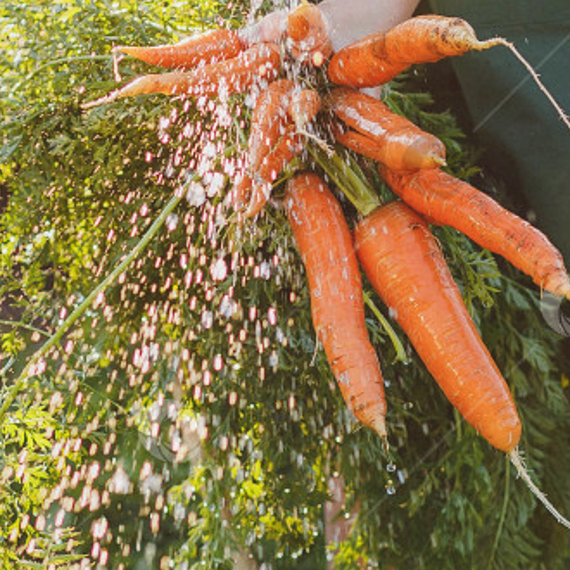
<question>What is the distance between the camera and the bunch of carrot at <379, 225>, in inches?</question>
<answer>It's roughly 38.6 inches from the lens.</answer>
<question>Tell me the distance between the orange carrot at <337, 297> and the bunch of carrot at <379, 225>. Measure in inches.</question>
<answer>2.0 inches</answer>
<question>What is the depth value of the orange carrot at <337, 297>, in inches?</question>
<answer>Maybe 38.2 inches.</answer>
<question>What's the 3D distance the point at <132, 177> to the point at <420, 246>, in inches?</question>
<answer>roughly 8.6 inches</answer>
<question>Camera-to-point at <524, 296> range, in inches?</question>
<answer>It's roughly 42.7 inches from the lens.</answer>
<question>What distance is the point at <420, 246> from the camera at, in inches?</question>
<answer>About 38.3 inches.</answer>
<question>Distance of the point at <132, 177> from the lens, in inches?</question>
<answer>I'd say 42.7 inches.</answer>
